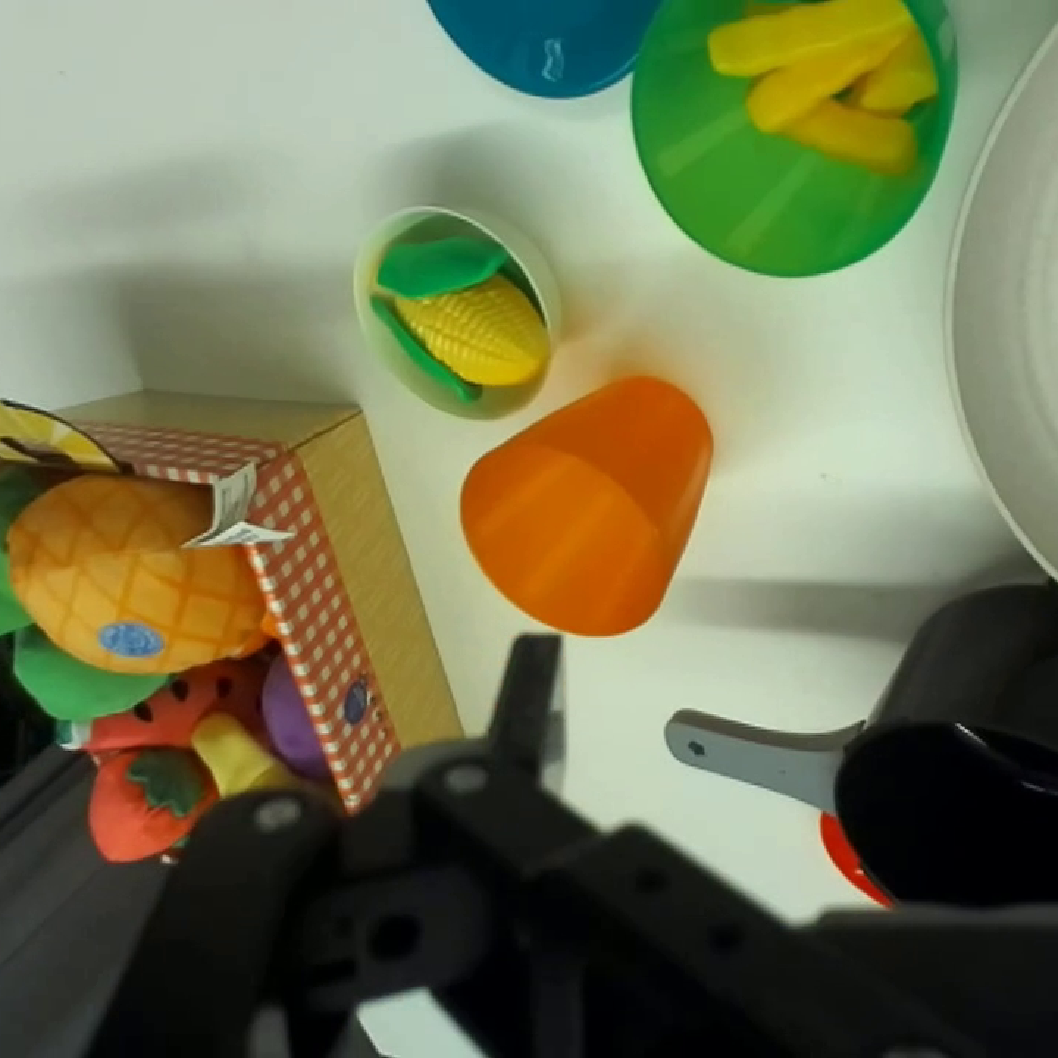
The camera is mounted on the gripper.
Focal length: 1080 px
Which side of the lime-green cup at column 789, row 210, right or left from the camera's view, can a gripper come in from sideways with no risk of bumping the blue lid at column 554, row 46?
=> right
If x runs from the photo's left edge rightward, is the blue lid's x minus the lime-green cup at column 789, row 210's x negative?
=> yes
Zoomed in at the top of this image and scrolling down, which of the blue lid or the orange cup at column 581, row 497 comes into view first?
=> the blue lid
Which of the orange cup at column 581, row 497 or the lime-green cup at column 789, row 210 survives longer if the picture is cropped downward from its top?
=> the orange cup
